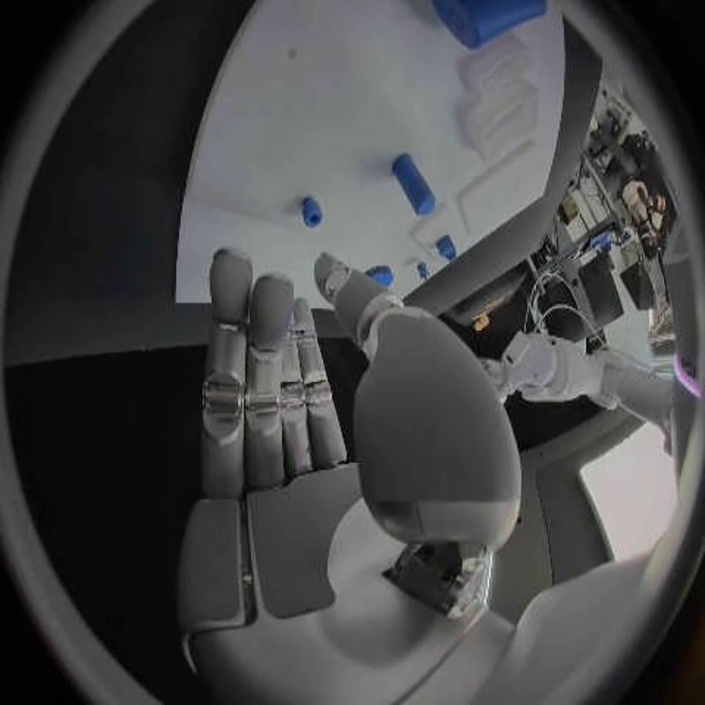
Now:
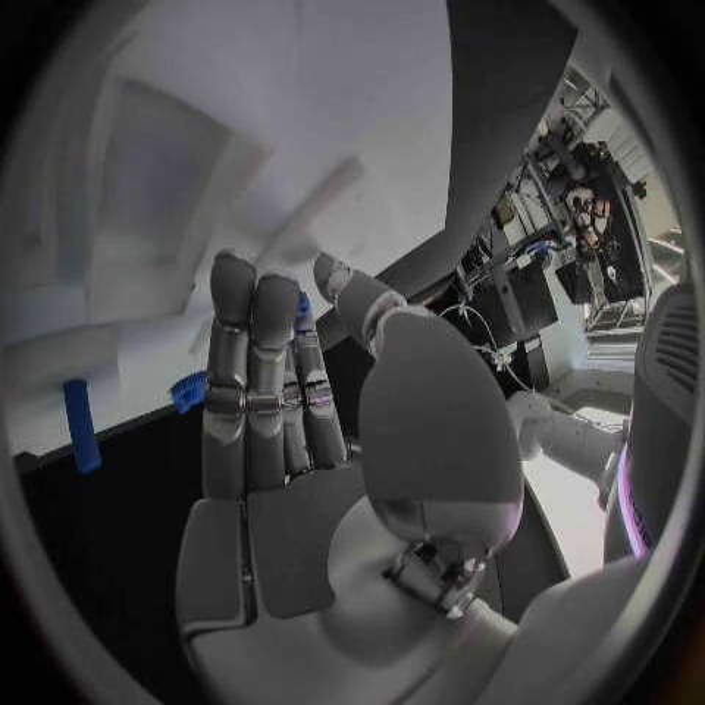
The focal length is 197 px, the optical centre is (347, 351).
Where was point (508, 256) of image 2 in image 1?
[575, 250]
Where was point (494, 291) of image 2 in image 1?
[565, 284]
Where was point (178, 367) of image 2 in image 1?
[392, 244]
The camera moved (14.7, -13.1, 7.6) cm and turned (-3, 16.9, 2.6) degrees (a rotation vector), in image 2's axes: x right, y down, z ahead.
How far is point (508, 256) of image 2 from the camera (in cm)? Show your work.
Same point in image 1: (575, 250)
Lens distortion: too large to triangulate
Depth by eye: about 76.6 cm
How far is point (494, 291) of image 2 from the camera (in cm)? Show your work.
Same point in image 1: (565, 284)
Lens distortion: too large to triangulate
Depth by eye: about 96.3 cm
